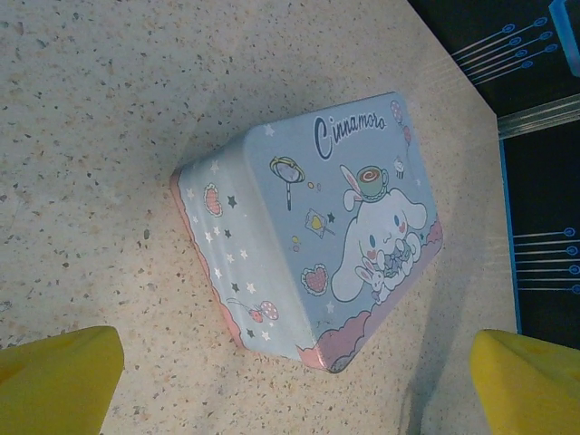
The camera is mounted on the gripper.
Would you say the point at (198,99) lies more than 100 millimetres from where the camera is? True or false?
true
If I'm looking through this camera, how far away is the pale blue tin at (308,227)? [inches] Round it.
Its depth is about 7 inches.
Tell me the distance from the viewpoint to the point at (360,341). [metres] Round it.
The point at (360,341) sits about 0.19 metres away.
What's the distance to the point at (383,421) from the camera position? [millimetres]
321 millimetres or so.
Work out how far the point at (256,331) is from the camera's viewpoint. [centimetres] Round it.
The point at (256,331) sits about 20 centimetres away.
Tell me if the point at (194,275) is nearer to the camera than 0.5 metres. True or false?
true
